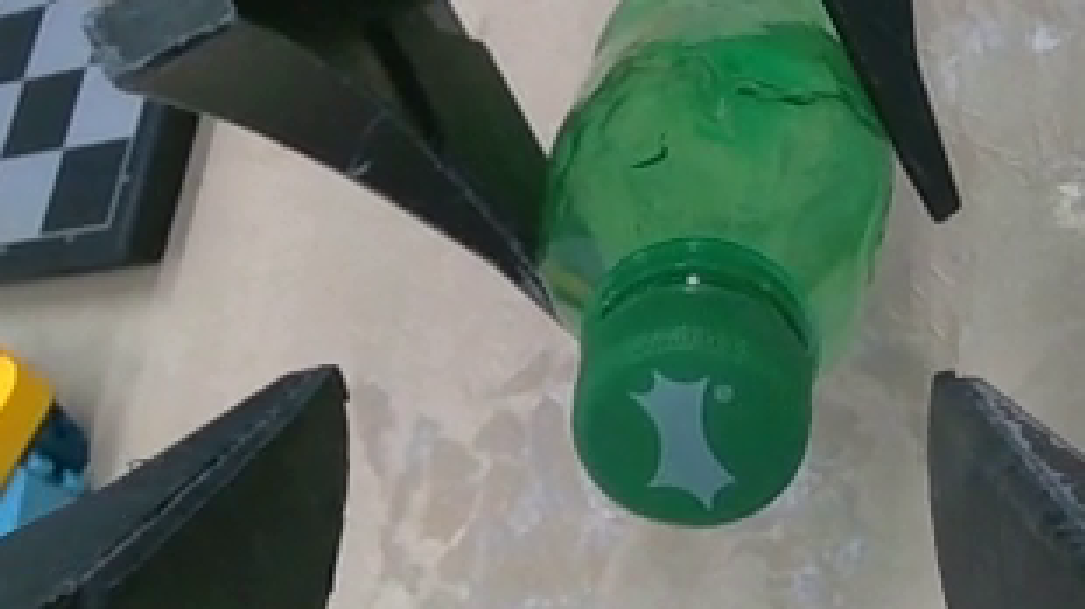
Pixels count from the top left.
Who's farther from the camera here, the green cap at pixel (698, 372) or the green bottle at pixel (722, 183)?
the green bottle
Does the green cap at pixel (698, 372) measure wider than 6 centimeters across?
no
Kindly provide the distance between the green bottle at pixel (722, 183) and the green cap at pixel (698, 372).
about 4.4 centimeters
